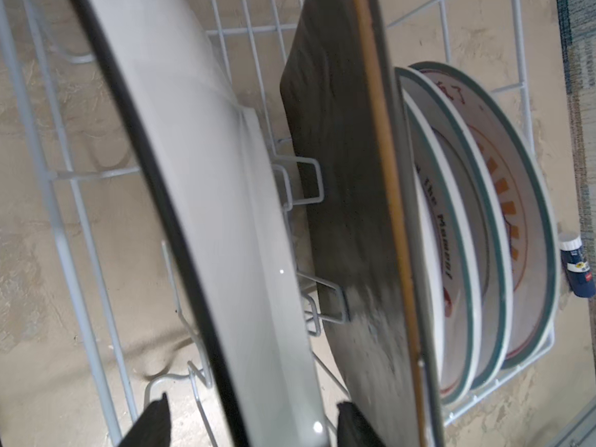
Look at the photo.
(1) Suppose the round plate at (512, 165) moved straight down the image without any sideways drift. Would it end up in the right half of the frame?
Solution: yes
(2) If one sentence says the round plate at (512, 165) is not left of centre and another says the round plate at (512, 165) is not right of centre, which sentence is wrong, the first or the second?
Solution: the second
